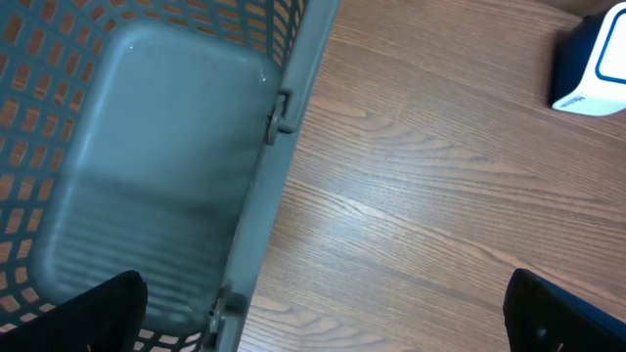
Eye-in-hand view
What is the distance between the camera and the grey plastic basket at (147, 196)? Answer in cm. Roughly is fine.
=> I'd estimate 40 cm.
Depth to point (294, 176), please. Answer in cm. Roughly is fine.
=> Close to 43 cm.
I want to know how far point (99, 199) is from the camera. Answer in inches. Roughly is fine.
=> The camera is 15 in from point (99, 199).
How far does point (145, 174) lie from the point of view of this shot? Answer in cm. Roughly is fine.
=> 40 cm from the camera.
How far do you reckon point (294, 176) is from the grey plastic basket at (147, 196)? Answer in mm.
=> approx 188 mm
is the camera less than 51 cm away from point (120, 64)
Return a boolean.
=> True
